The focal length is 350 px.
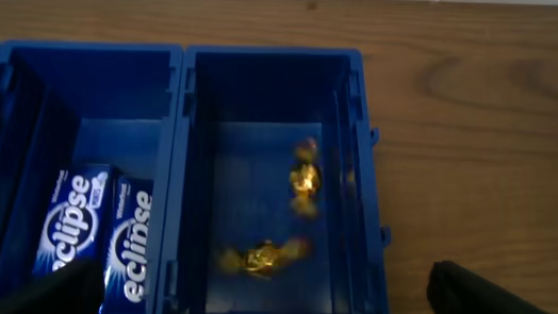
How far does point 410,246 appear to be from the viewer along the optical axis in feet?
0.801

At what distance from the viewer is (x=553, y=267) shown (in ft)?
0.809

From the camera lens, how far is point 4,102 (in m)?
0.181

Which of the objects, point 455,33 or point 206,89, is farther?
point 455,33

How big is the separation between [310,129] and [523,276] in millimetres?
178

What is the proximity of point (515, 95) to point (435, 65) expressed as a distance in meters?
0.071

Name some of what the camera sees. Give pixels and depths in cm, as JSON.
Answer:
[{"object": "blue tray", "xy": [183, 151], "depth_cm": 16.7}, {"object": "gum packs", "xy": [91, 230], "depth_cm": 20.1}]

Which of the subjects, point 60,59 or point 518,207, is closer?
point 60,59

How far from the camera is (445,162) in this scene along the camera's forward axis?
0.271m

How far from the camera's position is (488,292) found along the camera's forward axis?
0.078 metres

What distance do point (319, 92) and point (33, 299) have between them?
19.1cm

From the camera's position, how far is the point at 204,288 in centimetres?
21.4

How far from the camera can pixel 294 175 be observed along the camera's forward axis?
25.1 cm

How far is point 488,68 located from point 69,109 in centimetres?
33.8

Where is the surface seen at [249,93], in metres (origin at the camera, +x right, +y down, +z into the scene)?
(-0.019, -0.042, 0.228)

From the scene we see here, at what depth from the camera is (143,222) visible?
0.670 ft

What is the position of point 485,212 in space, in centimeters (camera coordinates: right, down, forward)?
(15.0, 4.0, 25.8)
